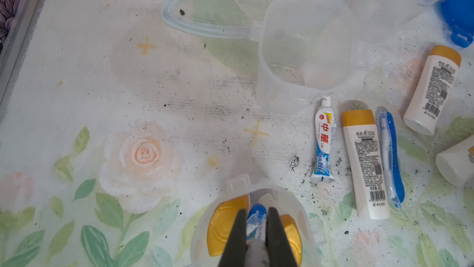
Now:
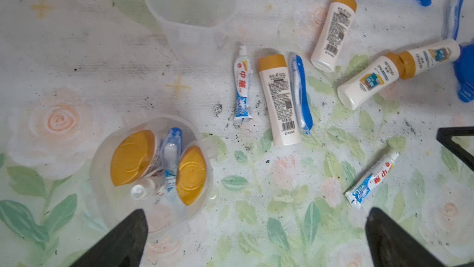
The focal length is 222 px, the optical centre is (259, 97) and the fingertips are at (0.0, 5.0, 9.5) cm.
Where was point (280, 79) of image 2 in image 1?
[368, 138]
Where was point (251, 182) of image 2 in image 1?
[326, 255]
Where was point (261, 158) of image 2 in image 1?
[339, 227]
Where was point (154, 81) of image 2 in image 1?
[233, 124]
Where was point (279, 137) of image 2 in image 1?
[366, 208]
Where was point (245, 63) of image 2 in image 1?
[328, 115]
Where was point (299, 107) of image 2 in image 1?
[388, 173]
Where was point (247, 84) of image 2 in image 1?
[329, 139]
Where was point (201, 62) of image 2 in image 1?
[281, 109]
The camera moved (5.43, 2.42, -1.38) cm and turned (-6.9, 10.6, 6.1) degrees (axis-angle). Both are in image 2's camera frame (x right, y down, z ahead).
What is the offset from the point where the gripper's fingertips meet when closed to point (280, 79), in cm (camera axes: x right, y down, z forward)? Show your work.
Match in image 1: (368, 138)
Lens distortion: small
Without the rotation = (368, 138) rotated by (6.9, -10.6, -6.1) degrees = (322, 100)
Parallax in x = 322 − 280 = 42 px
Pixels from centre = 322 − 259 = 63 px
Depth = (focal length × move right − pixels from centre × move ahead) ÷ parallax = (222 × 5.43 − 63 × (-1.38)) ÷ 42 = (1205.46 − (-86.94)) ÷ 42 = 1292.4 ÷ 42 = 30.8 cm
Right of the camera ≈ 2.9 cm
Down from the camera ≈ -2.3 cm
From the fingertips = (right, down, depth) − fingertips = (2.9, -2.3, 30.8) − (0.0, 5.0, 9.5) = (2.9, -7.3, 21.3) cm
Between the fingers? no
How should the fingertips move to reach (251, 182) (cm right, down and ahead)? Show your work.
Match in image 1: (326, 255)
Lens distortion: small
Without the rotation = (326, 255) rotated by (6.9, -10.6, -6.1) degrees = (293, 208)
Parallax in x = 293 − 251 = 42 px
Pixels from centre = 293 − 259 = 34 px
Depth = (focal length × move right − pixels from centre × move ahead) ÷ parallax = (222 × 5.43 − 34 × (-1.38)) ÷ 42 = (1205.46 − (-46.92)) ÷ 42 = 1252.38 ÷ 42 = 29.8 cm
Right of the camera ≈ -1.0 cm
Down from the camera ≈ 10.7 cm
From the fingertips = (right, down, depth) − fingertips = (-1.0, 10.7, 29.8) − (0.0, 5.0, 9.5) = (-1.0, 5.7, 20.3) cm
Between the fingers? no
